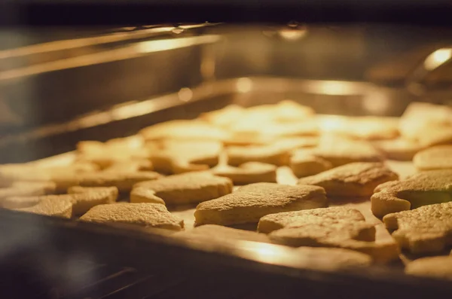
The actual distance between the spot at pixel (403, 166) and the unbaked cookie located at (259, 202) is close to 0.120 m.
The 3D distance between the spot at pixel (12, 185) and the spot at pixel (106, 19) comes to 0.144 m.
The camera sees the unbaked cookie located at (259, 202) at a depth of 0.417 m.
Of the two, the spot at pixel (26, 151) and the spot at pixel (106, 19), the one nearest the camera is the spot at pixel (106, 19).
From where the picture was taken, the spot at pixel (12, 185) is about 0.475 m away.
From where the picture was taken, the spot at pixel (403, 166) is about 0.503 m away.
